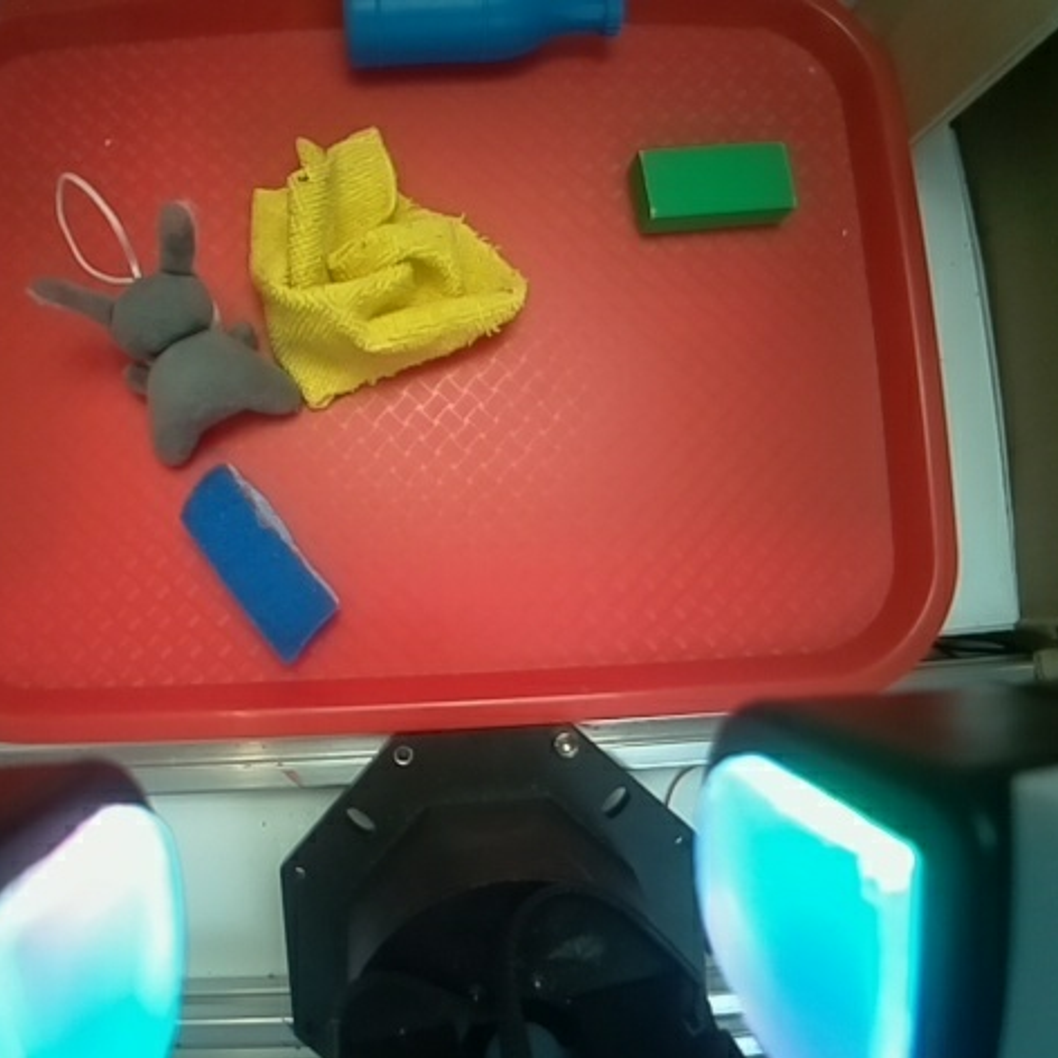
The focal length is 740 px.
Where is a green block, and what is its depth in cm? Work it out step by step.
Position in the image: (689, 189)
Endpoints: (633, 192), (792, 182)
Apparent span = √((792 − 633)² + (192 − 182)²) = 159 px
Actual span ≈ 6.5 cm
Distance from the camera = focal length × actual span / apparent span = 740 × 6.5 / 159 = 30.3 cm
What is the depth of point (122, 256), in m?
0.289
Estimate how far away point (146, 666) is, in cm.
28.2
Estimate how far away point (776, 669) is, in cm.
28.3
